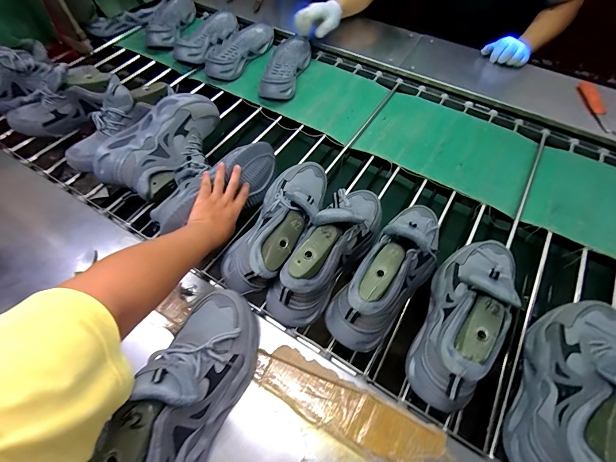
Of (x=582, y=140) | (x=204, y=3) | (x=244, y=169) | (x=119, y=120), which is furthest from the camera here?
(x=204, y=3)

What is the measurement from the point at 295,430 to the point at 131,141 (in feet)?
2.097

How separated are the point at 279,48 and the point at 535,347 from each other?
1001mm

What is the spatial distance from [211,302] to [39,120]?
739mm

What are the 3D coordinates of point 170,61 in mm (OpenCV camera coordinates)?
(-425, -524, 957)

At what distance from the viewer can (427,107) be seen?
0.880m

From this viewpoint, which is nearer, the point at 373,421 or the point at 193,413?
the point at 193,413

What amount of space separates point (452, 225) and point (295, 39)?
31.27 inches

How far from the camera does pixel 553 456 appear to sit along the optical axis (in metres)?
0.406

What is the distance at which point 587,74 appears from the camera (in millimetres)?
1763

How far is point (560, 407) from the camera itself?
0.422 metres

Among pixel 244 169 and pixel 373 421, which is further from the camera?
pixel 244 169

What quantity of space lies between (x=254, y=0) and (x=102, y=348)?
4.065 feet

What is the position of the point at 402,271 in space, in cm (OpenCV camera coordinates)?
(14.6, 6.2, 47.6)

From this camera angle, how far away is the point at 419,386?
0.479m

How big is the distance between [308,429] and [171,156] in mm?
595

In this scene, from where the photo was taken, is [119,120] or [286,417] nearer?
[286,417]

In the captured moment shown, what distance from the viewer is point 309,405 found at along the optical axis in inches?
18.03

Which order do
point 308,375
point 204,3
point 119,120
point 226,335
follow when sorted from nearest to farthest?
point 226,335 → point 308,375 → point 119,120 → point 204,3

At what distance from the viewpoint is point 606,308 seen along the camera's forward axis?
1.673ft

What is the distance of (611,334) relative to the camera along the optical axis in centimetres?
47.0

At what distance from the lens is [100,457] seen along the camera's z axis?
0.309m

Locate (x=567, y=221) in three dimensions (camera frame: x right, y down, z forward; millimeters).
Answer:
(571, -22, 680)
